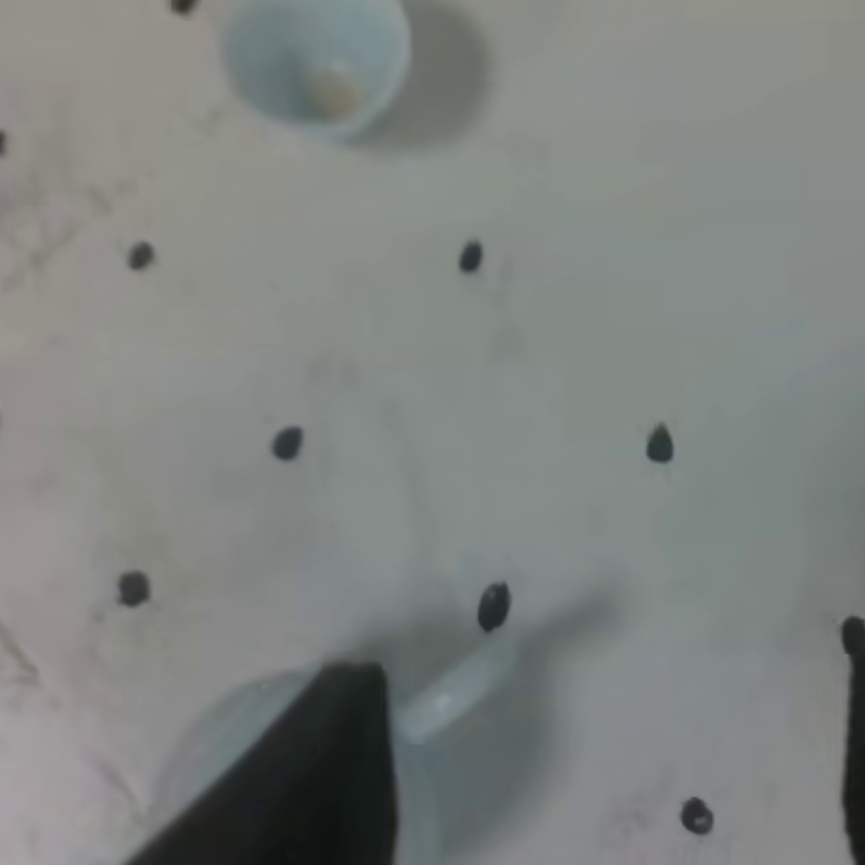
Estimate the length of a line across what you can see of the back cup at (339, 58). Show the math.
Real size ≈ 5.2 cm
Edge pixels: (246, 0), (396, 93)
Apparent size = √((396 - 246)² + (93 - 0)²) = 176 px
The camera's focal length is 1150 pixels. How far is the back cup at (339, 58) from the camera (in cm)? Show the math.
Distance from the camera = focal length · real size / apparent size = 1150 · 5.2 / 176 = 34.0 cm
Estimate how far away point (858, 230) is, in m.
0.38
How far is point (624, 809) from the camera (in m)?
0.34
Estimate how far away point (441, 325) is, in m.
0.36
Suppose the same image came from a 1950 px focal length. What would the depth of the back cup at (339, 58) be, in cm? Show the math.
Distance from the camera = focal length · real size / apparent size = 1950 · 5.2 / 176 = 57.6 cm
